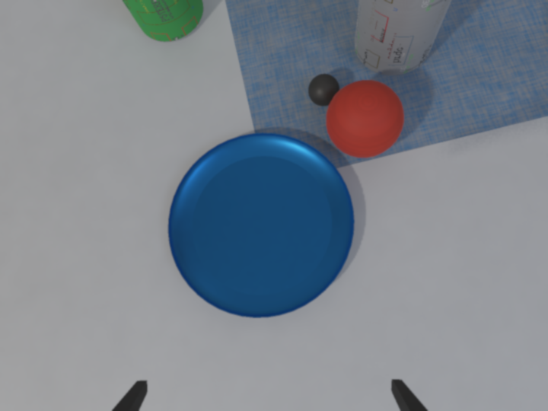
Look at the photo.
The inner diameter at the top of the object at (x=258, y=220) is 167 mm.
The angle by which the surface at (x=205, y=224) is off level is 0°.
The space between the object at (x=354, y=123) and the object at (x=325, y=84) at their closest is 8 mm.
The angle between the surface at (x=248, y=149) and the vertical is 69°.
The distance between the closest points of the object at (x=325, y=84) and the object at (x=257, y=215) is 40 mm.
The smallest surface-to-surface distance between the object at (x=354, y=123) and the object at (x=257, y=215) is 13 mm.
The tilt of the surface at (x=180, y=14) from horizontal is 90°.
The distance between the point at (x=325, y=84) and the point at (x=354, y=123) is 66 mm.
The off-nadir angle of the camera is 15°.
